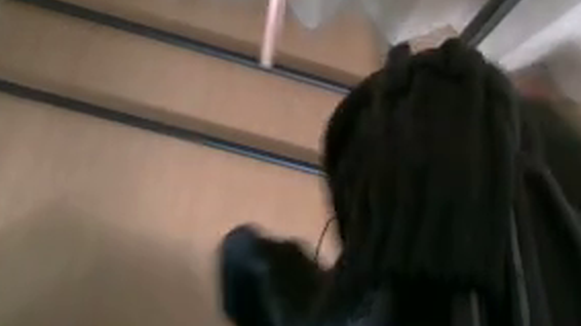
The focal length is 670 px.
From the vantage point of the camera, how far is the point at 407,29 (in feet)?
3.952

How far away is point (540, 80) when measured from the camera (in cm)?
130.6

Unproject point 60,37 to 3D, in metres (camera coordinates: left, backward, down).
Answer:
(0.387, -1.282, -0.215)

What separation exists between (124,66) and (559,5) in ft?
2.489

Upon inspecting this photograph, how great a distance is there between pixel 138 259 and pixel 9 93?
1.158 feet

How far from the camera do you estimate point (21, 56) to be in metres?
1.273

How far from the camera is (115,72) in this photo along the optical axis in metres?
1.277

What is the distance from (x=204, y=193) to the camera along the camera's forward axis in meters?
1.247

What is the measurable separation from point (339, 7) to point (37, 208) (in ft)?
2.074

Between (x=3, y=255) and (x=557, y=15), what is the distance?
3.168 ft

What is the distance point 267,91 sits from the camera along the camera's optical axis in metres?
1.284

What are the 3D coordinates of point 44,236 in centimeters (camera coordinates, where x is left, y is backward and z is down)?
(39.6, -120.8, 12.5)

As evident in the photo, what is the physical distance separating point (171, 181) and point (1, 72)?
0.334 m

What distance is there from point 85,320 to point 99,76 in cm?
42.2

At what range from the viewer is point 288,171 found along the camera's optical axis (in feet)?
4.138

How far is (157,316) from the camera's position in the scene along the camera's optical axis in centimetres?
119.4

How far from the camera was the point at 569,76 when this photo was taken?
4.082 ft

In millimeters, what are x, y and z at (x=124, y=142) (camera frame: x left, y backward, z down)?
(279, -1255, -33)
